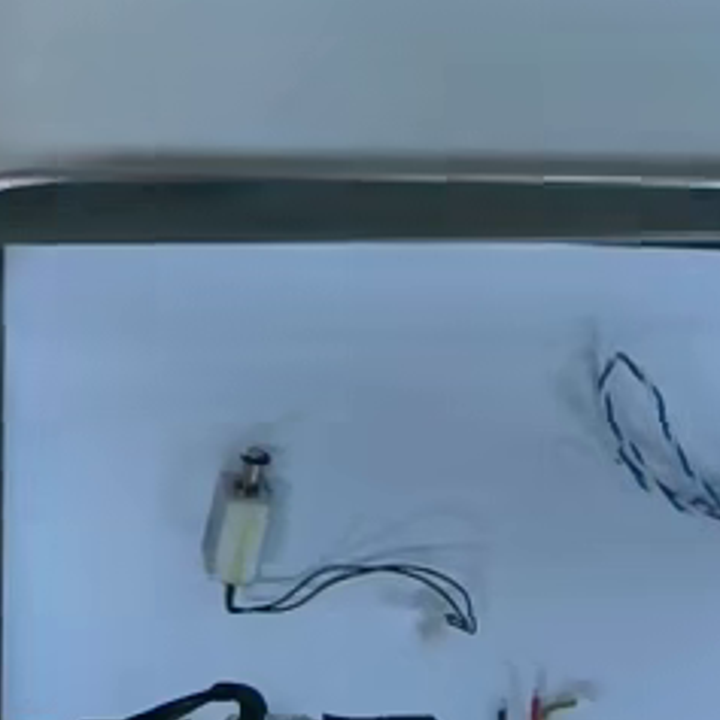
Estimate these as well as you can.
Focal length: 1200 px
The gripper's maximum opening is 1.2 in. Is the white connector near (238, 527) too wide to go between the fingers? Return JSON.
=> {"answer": false}
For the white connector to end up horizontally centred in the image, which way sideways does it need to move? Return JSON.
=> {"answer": "right"}
